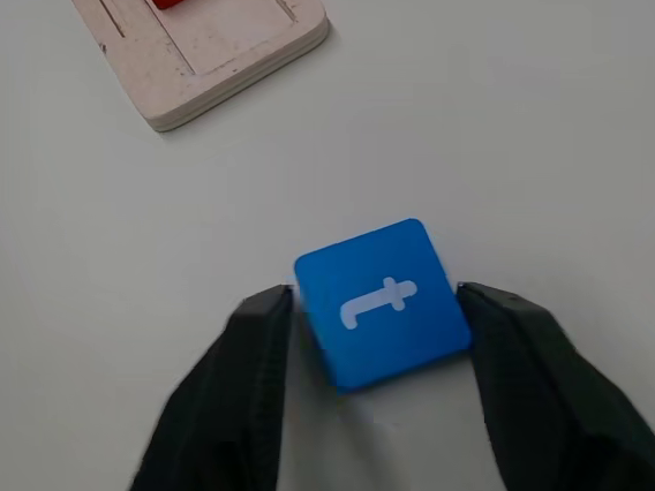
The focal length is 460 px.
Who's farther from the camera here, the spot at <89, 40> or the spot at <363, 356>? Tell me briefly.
The spot at <89, 40> lies farther out.
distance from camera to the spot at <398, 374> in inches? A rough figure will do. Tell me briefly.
About 4 inches from the camera.
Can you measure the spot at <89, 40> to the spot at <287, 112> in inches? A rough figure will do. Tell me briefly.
I get 3 inches.
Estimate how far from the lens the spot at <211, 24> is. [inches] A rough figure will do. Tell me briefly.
5 inches from the camera.
